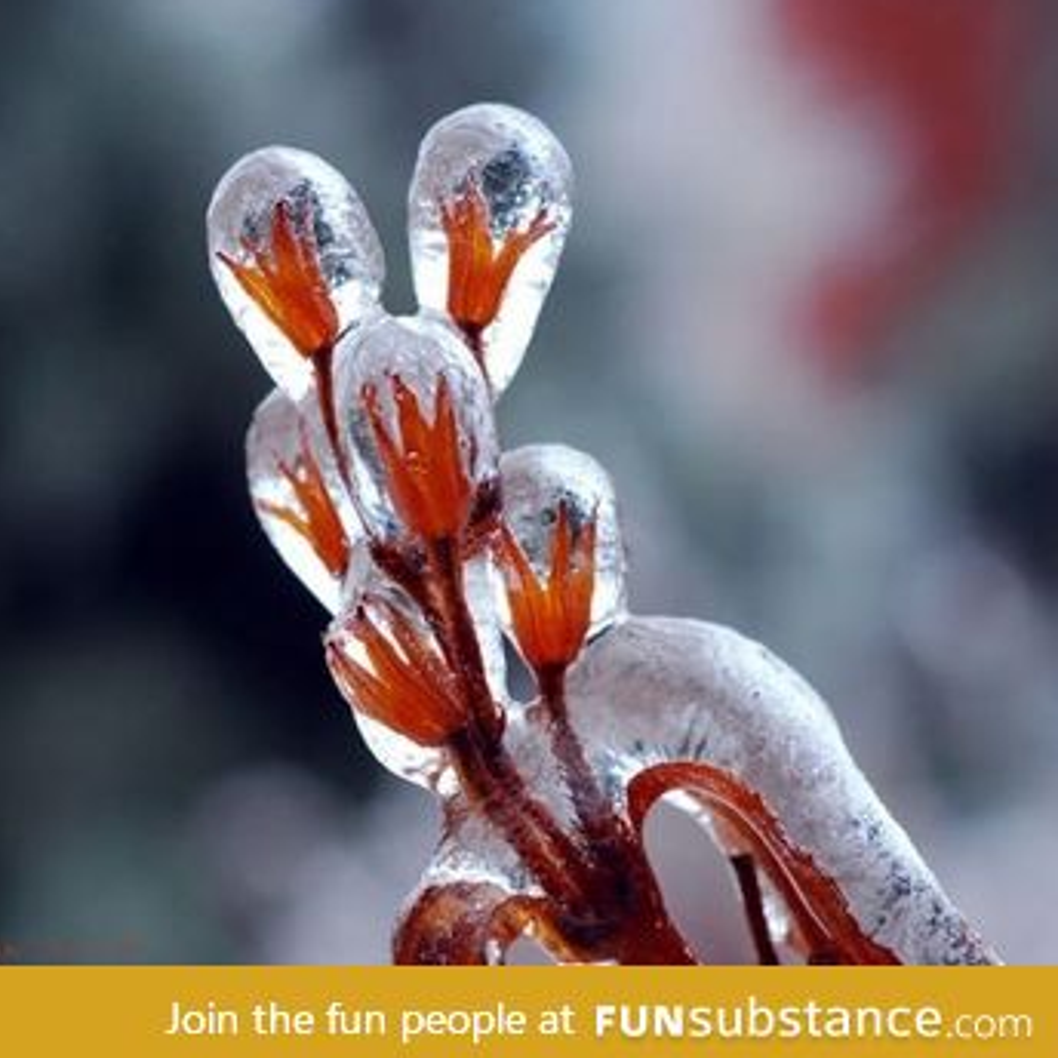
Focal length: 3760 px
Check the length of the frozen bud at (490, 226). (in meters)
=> 0.010 m
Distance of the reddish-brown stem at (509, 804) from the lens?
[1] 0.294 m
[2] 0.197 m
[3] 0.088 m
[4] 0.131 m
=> 4
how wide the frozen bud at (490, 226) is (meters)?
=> 0.006 m
